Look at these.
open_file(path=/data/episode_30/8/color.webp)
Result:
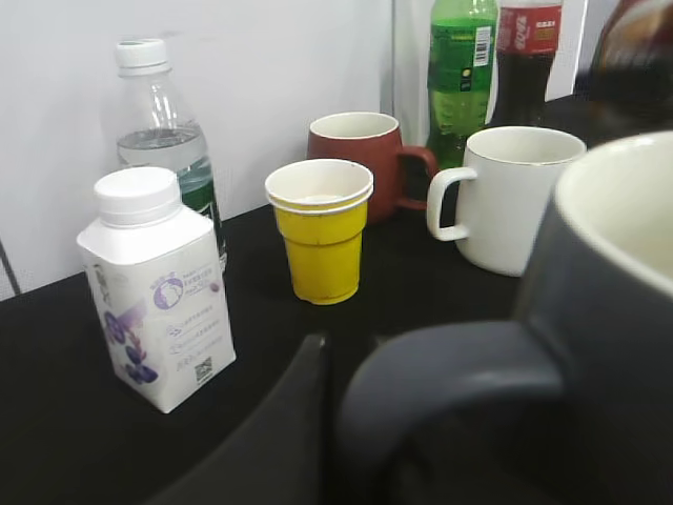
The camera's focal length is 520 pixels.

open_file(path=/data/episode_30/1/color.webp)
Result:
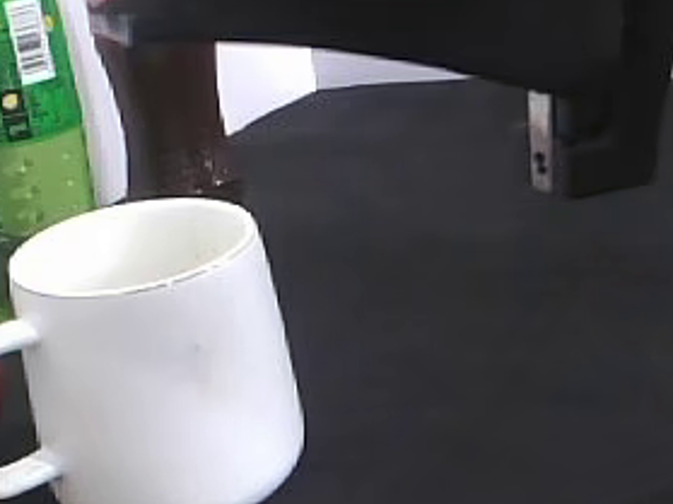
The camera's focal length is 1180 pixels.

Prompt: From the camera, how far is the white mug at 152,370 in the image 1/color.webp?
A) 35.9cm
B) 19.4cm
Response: A

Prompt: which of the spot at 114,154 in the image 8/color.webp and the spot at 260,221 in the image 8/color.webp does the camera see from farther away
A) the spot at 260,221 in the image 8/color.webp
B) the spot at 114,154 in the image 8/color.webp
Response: A

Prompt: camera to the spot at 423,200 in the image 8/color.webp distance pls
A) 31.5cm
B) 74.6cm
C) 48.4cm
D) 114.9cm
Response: C

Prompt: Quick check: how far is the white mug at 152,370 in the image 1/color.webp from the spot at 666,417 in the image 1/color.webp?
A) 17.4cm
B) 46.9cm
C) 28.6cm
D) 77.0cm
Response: A

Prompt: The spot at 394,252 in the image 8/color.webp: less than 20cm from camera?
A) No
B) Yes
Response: A

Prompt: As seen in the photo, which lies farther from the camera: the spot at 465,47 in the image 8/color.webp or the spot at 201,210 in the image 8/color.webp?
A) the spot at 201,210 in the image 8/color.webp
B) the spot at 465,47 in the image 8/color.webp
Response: B

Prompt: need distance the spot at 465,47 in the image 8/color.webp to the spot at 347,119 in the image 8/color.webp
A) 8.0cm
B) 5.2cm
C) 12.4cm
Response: C

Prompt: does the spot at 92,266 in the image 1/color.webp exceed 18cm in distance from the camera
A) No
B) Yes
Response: B

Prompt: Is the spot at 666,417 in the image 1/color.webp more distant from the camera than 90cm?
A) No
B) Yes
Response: A

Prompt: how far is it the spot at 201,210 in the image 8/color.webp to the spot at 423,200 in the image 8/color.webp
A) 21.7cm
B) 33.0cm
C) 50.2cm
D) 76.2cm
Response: A

